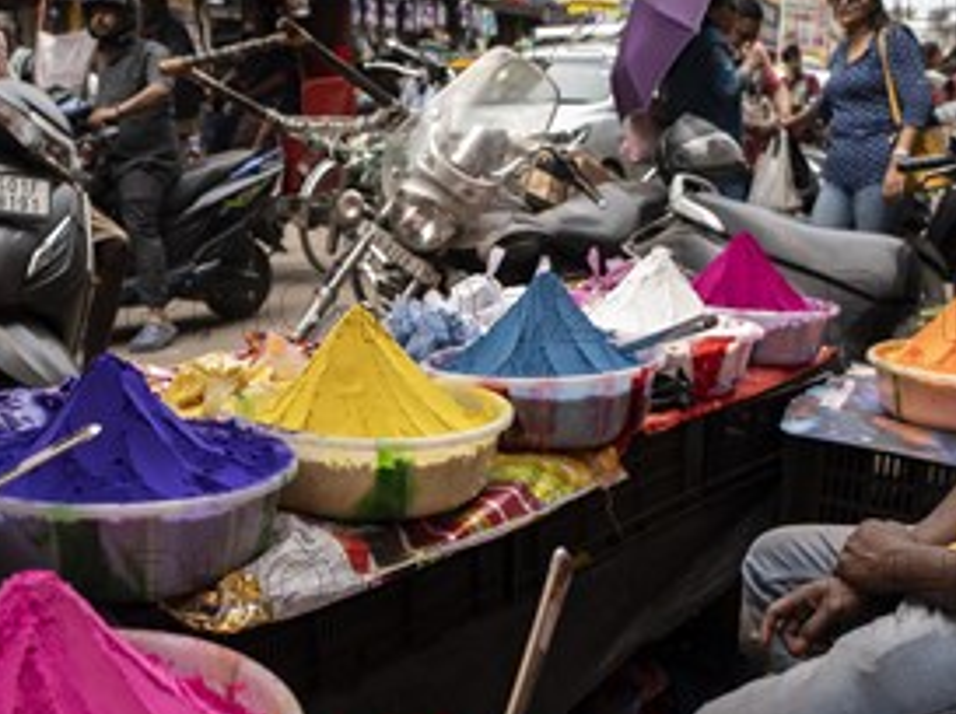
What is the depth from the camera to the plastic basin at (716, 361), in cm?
248.3
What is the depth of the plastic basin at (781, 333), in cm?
284.4
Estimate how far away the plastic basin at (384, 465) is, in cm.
172.9
